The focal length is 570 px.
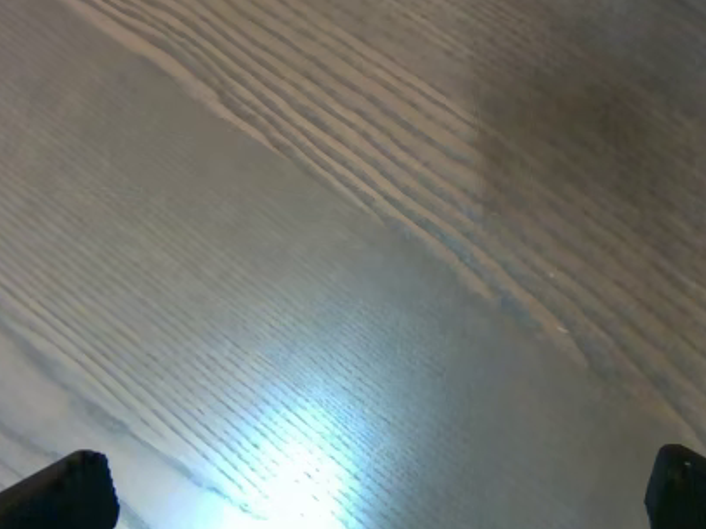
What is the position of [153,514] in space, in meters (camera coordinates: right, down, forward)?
(-0.123, 0.154, 0.344)

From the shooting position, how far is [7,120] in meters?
0.365

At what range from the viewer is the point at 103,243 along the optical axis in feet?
1.157

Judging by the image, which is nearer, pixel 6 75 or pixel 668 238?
pixel 668 238

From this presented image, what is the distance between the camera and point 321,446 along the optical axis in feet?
1.080

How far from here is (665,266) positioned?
303mm

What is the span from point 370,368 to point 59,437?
203 mm

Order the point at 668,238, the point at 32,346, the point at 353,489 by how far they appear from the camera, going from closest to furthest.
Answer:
the point at 668,238
the point at 353,489
the point at 32,346

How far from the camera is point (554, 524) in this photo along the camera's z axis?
12.14 inches

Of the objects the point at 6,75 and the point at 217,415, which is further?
the point at 6,75

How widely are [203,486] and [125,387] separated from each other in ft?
0.254

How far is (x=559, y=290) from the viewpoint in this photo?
1.020 ft

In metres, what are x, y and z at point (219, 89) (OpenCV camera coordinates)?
(-0.080, -0.105, 0.344)

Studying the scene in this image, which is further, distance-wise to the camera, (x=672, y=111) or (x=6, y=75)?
(x=6, y=75)

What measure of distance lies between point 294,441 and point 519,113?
9.05 inches

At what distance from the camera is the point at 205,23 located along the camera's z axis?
346 millimetres

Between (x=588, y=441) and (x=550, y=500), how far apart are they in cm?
4.0

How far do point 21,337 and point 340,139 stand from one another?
238 mm

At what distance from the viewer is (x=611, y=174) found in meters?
0.308

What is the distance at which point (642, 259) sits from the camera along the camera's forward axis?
0.305 metres

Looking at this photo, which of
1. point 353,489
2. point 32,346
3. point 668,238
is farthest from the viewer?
point 32,346

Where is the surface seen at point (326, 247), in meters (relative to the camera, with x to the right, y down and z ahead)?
(-0.015, -0.010, 0.331)

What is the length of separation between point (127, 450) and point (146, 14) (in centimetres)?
26.9
